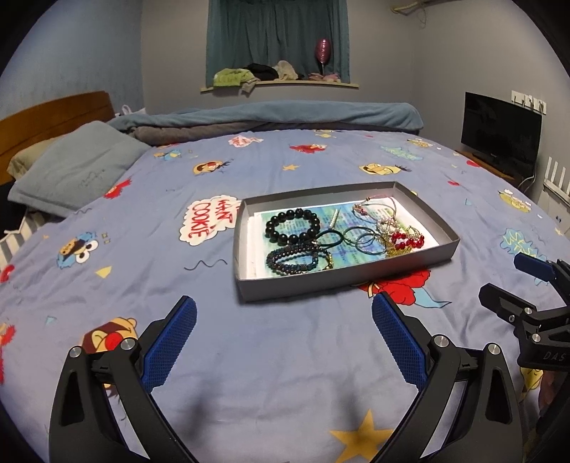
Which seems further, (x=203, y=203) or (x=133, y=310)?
(x=203, y=203)

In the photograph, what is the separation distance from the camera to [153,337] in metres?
0.069

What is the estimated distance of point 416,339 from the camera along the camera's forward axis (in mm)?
66

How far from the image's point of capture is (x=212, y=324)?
20.6 cm

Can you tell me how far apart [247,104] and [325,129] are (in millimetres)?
436

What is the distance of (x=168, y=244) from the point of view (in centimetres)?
31.3

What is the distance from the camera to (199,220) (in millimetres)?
363

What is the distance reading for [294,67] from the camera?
2.123 m

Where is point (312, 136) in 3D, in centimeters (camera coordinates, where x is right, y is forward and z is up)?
(12.3, 88.4, 43.2)

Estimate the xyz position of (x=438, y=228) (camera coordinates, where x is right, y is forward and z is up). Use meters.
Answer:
(0.236, 0.279, 0.010)

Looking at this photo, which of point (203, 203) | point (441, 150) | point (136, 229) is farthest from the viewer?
point (441, 150)

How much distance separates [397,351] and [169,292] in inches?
9.97

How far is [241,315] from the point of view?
0.217 meters

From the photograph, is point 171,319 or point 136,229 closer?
point 171,319

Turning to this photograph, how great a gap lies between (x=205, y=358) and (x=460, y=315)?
0.886 ft

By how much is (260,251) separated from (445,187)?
486 millimetres

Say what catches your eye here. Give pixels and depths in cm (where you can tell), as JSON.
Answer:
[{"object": "black bead bracelet", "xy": [293, 225]}, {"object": "television", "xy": [499, 131]}, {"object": "rolled blanket", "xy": [267, 118], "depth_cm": 100.2}, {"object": "shallow grey box", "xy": [249, 285], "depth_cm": 21.6}, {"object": "blue cartoon-print sheet", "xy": [142, 249], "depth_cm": 30.0}, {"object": "window shelf", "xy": [277, 82]}]

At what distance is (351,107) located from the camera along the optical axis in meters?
1.023
